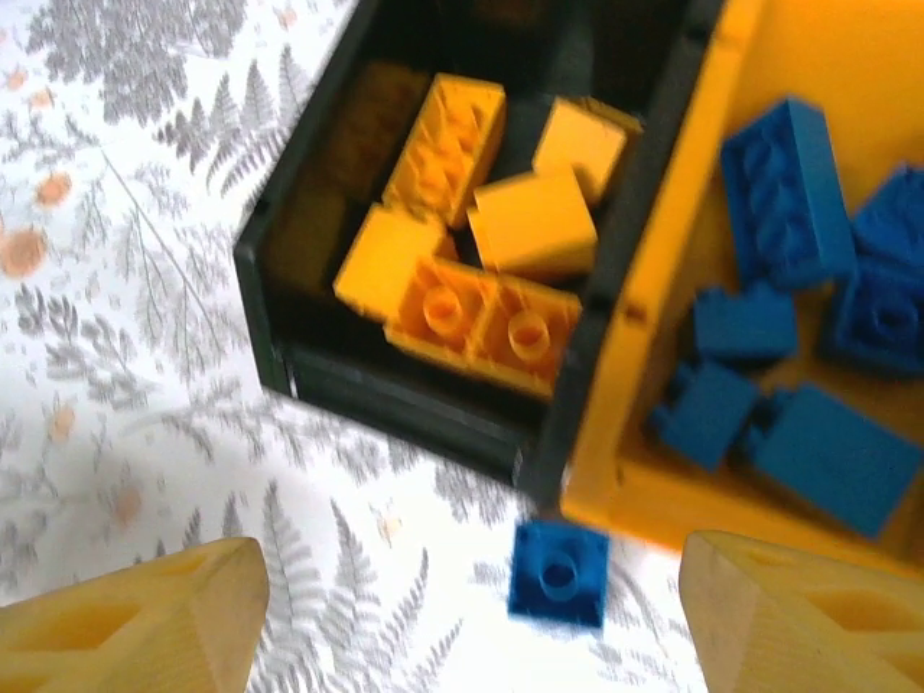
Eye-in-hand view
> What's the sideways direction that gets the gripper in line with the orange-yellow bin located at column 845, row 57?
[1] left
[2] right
[2] right
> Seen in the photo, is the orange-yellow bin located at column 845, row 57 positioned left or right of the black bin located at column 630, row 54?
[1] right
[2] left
[1] right
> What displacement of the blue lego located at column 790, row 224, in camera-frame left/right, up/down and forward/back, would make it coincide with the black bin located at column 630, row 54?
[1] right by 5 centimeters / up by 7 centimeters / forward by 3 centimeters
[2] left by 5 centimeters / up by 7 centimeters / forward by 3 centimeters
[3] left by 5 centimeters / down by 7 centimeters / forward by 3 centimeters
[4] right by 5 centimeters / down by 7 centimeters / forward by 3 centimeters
[2] left by 5 centimeters / up by 7 centimeters / forward by 3 centimeters
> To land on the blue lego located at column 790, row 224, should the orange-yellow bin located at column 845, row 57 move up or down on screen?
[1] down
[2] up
[1] down
